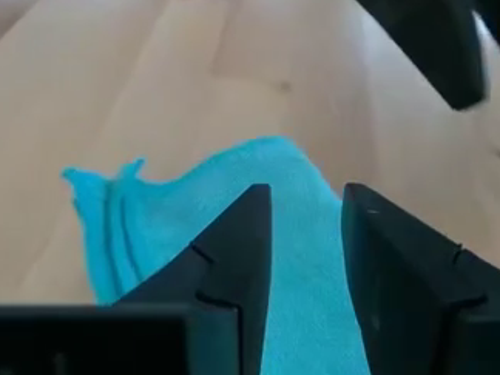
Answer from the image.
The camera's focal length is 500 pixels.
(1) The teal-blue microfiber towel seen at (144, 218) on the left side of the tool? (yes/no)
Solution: Yes.
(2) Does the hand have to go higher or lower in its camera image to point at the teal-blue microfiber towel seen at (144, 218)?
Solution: As shown by the wrist cam, the gripper reaches the teal-blue microfiber towel seen at (144, 218) in aim by moving down.
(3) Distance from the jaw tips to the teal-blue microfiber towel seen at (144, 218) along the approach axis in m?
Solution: The fingertips would come level with the teal-blue microfiber towel seen at (144, 218) after a forward move of 0.087 m.
